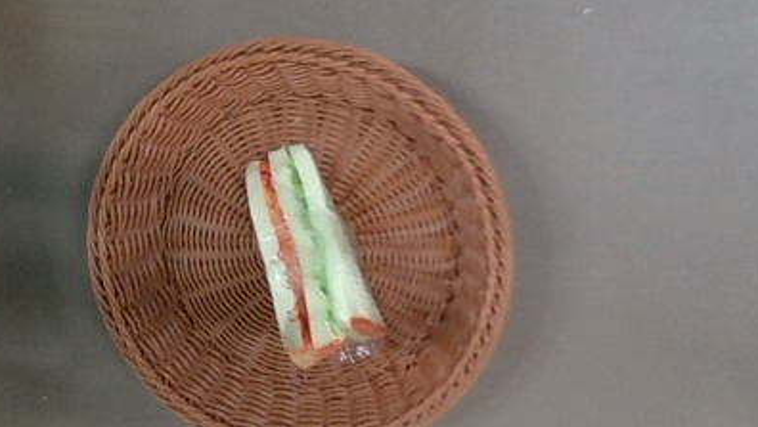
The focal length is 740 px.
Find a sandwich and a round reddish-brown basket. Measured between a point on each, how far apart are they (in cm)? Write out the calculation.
Sandwich: pixel (311, 259), depth: about 46.0 cm
Round reddish-brown basket: pixel (171, 324), depth: about 55.4 cm
Difference in the image plane: about 12.8 cm
Depth difference = 55.4 - 46.0 = 9.4 cm
Straight-line distance = sqrt(difference in the image plane^2 + depth difference^2) = sqrt(12.8^2 + 9.4^2) = 15.9 cm
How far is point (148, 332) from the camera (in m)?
0.540
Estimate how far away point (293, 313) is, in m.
0.449
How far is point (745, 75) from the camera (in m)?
0.502
